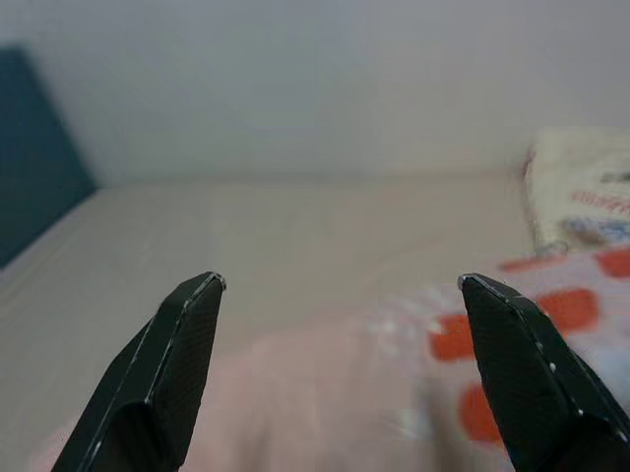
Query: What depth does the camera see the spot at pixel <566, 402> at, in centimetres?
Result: 6.8 cm or so.
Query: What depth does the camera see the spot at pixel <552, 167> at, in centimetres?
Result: 84.2 cm or so.
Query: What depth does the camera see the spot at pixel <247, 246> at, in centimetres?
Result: 81.6 cm or so.
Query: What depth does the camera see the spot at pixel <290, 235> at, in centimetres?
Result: 82.8 cm or so.
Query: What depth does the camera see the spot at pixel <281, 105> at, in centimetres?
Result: 92.7 cm or so.
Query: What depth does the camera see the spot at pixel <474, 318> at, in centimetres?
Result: 10.1 cm or so.
